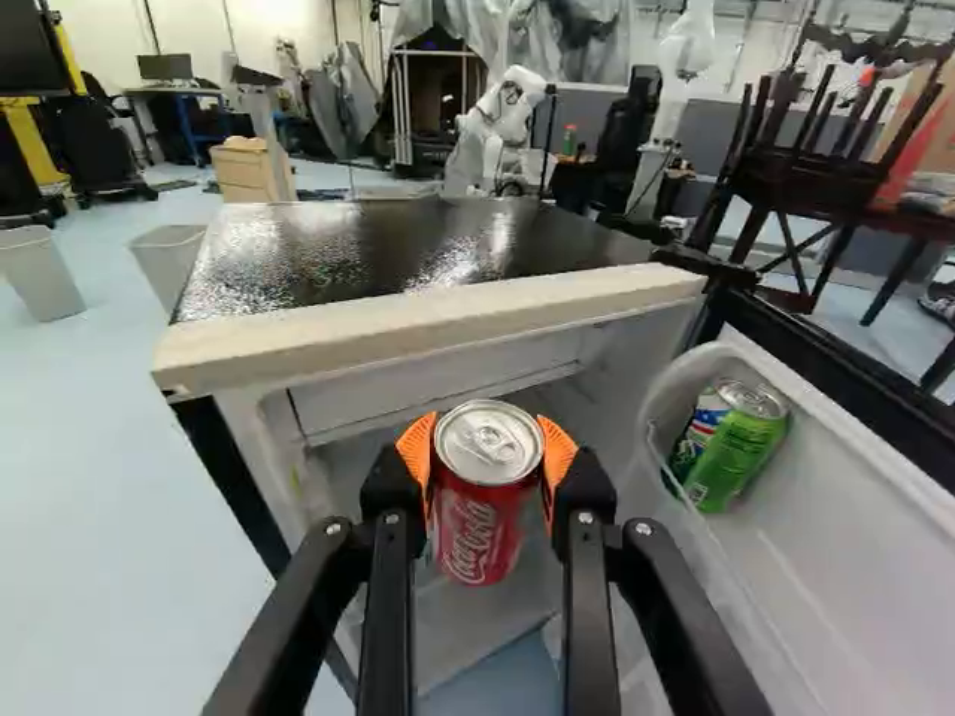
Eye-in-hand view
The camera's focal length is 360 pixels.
1. What is the maximum extent of the green can at pixel (734,433) (cm)?
11.0
2. Please identify which of the fridge at pixel (523,305) and the red can at pixel (488,443) is nearest the camera.
red can
3. Tell me how far into the scene the green can at pixel (734,433) sits, measured from the camera. In cm, please.
27.6
